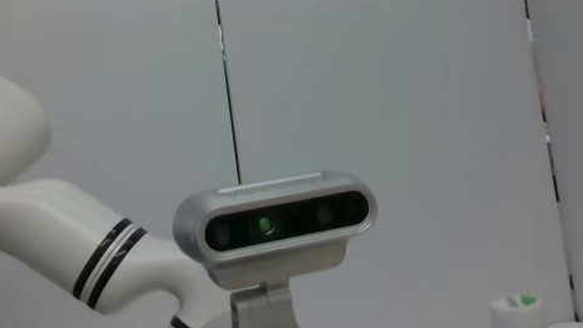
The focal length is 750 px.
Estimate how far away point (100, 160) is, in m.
0.90
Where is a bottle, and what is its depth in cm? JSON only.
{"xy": [518, 315], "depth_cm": 44.8}
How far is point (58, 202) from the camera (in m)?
0.53
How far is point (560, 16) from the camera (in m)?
0.93
